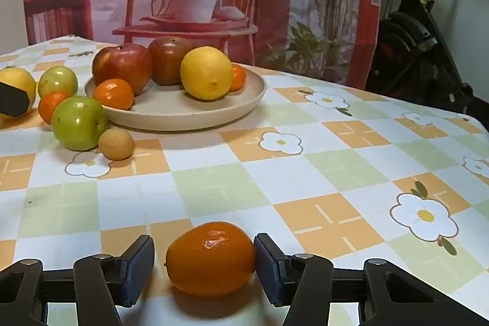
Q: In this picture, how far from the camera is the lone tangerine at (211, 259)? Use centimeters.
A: Roughly 12.7 centimeters.
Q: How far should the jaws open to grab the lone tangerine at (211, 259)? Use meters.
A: Roughly 0.038 meters.
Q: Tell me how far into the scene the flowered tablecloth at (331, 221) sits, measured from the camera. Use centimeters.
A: Roughly 19.9 centimeters.
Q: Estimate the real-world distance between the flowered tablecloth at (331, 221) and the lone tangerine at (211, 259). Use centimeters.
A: Roughly 10.7 centimeters.
